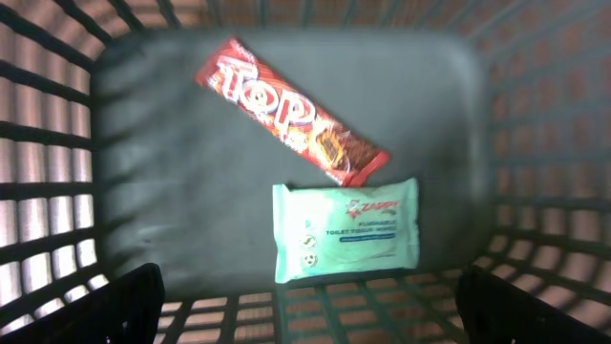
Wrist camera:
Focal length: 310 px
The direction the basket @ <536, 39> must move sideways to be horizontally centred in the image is left.
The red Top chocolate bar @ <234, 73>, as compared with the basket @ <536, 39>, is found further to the left in the image.
